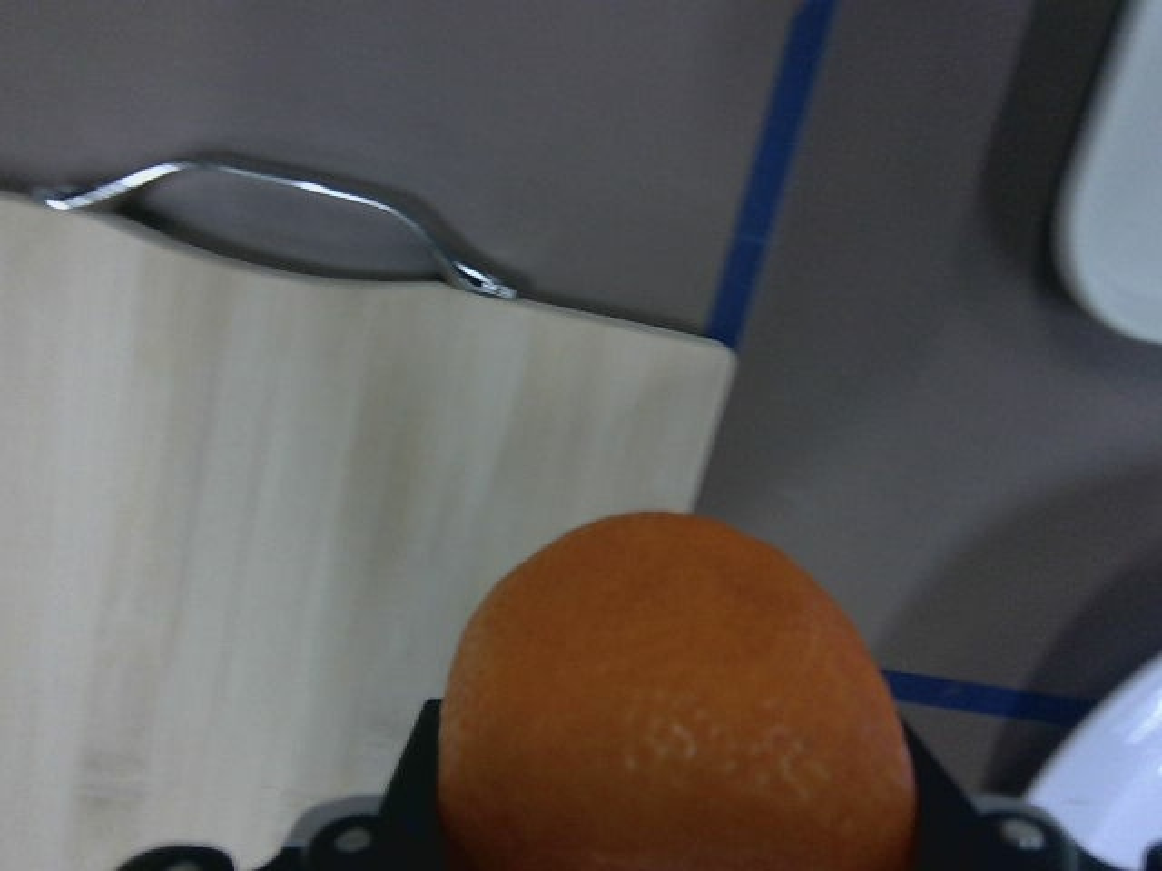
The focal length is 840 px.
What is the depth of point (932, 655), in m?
0.26
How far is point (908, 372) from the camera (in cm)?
23.4
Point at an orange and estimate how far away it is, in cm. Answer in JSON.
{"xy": [667, 703], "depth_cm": 11.2}
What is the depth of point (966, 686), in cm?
26.0
